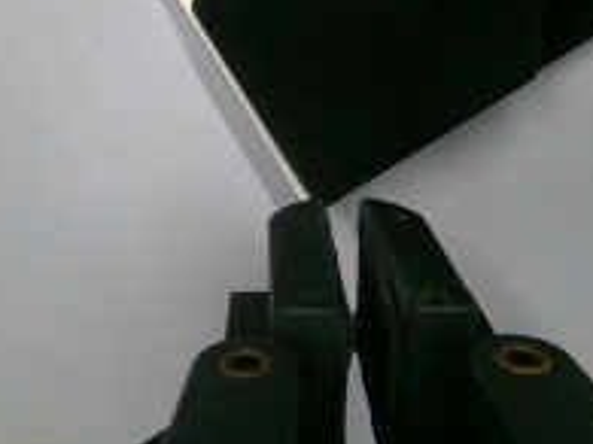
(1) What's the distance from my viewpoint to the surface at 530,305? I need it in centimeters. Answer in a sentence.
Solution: In camera coordinates, the surface at 530,305 has a depth of 13.1 centimeters.
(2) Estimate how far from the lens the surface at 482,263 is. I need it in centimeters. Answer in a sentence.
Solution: The surface at 482,263 lies at roughly 13.2 centimeters from the camera.
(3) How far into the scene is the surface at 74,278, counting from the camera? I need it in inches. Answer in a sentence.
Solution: In camera coordinates, the surface at 74,278 has a depth of 5.4 inches.
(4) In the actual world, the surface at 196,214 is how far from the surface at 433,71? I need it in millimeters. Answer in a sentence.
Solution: The segment joining the surface at 196,214 and the surface at 433,71 has a length of 56 millimeters.
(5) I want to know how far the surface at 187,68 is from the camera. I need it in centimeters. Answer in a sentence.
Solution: The surface at 187,68 sits 13.7 centimeters from the camera.
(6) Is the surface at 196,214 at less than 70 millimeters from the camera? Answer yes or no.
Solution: no
